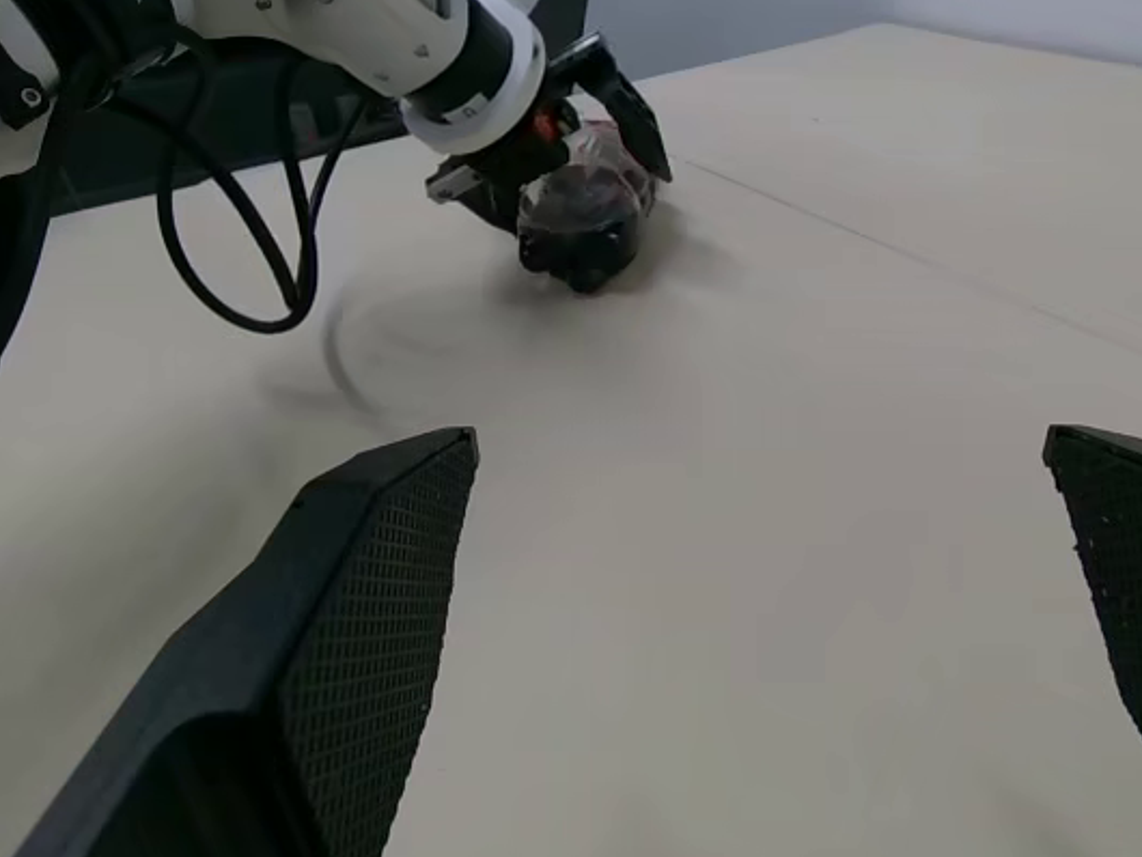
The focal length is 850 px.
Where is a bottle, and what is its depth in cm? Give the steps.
Location: (580, 218)
Edges: (533, 273), (634, 161)
Span in pixels = √((634 - 533)² + (273 - 161)²) = 151 px
Actual span ≈ 7.6 cm
Depth = focal length × actual span / span in pixels = 850 × 7.6 / 151 = 42.8 cm
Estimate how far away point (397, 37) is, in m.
0.31
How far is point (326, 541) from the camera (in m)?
0.07
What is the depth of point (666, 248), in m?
0.46
